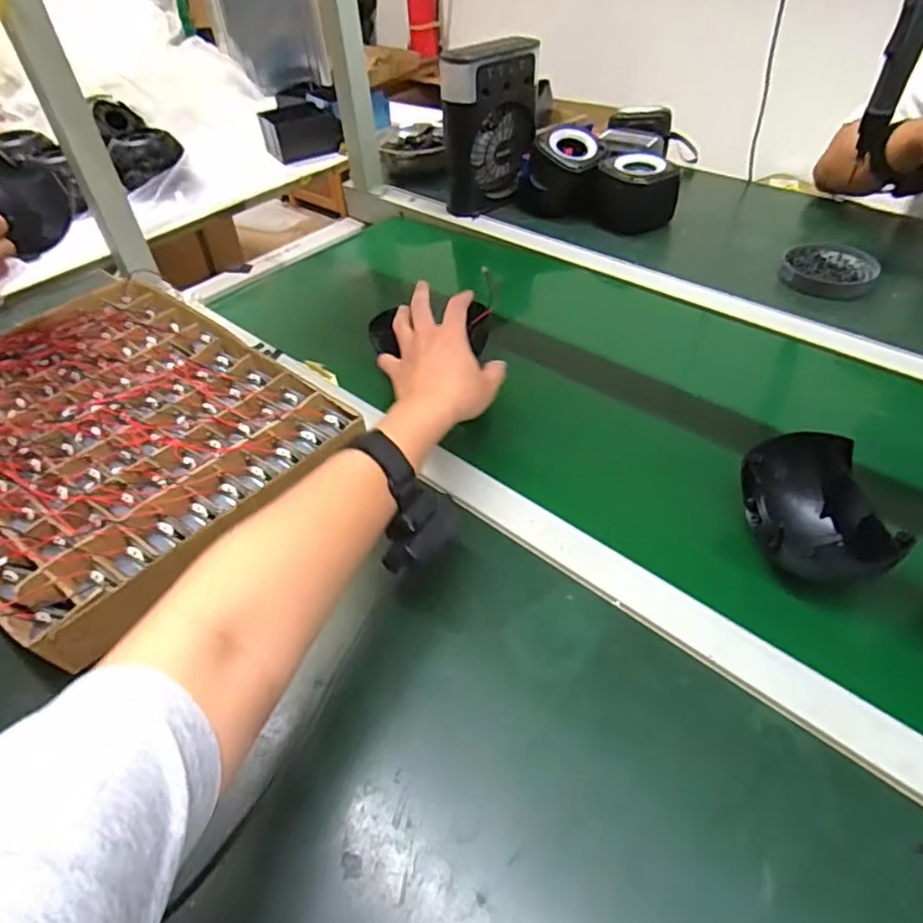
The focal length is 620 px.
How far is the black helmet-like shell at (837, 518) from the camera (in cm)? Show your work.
Edges: (773, 436), (866, 579)
Actual size ~ 13.6 cm
Apparent size = sqrt((866 - 773)**2 + (579 - 436)**2) = 171 px
Depth = focal length * actual size / apparent size = 620 * 13.6 / 171 = 49.3 cm
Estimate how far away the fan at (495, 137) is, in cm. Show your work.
Edges: (484, 42), (495, 208)
Actual size ~ 26.5 cm
Apparent size = sqrt((495 - 484)**2 + (208 - 42)**2) = 166 px
Depth = focal length * actual size / apparent size = 620 * 26.5 / 166 = 99.0 cm
